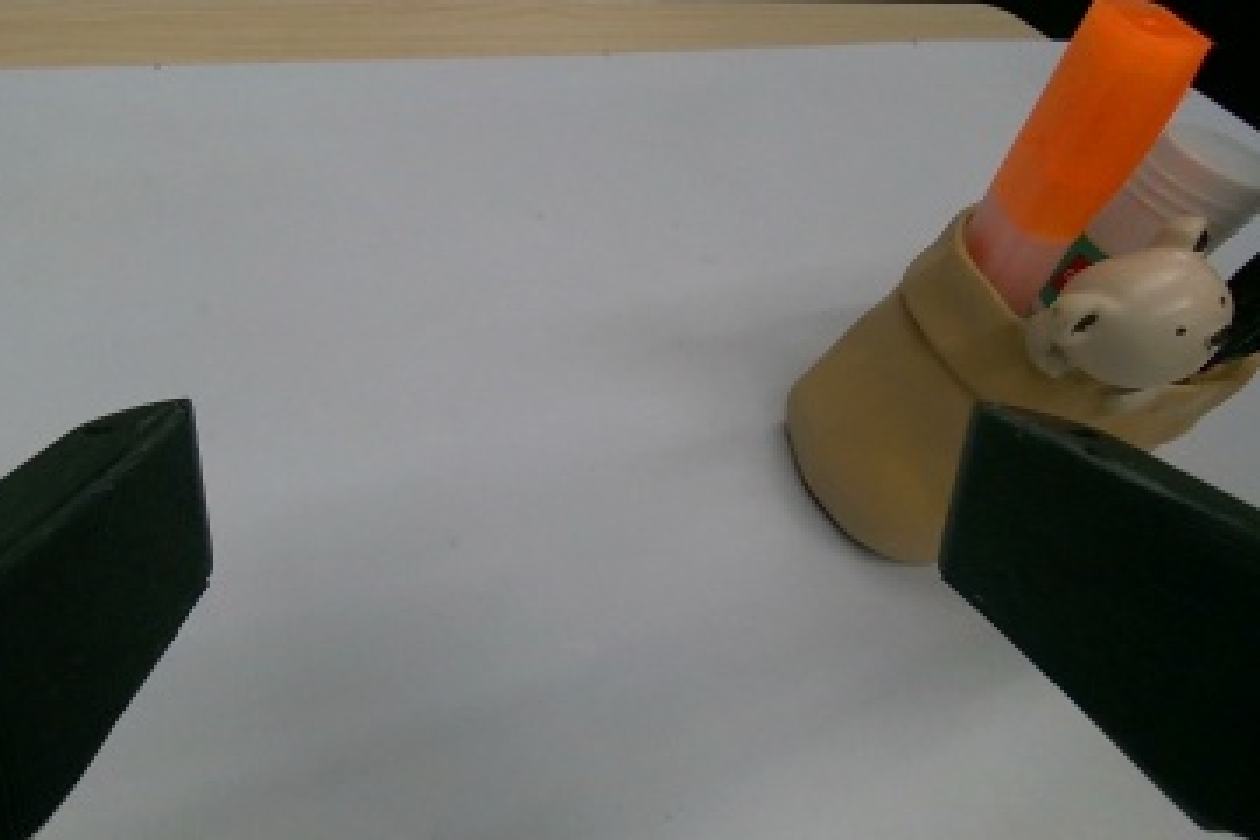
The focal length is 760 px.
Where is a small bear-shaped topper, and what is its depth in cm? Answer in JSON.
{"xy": [1142, 316], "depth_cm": 13.8}
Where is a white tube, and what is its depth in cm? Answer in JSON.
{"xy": [1195, 187], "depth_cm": 16.2}
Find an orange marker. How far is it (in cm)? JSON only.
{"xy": [1090, 134], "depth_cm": 14.3}
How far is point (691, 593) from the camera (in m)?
0.196
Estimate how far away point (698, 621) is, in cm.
19.2
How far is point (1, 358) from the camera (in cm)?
20.2
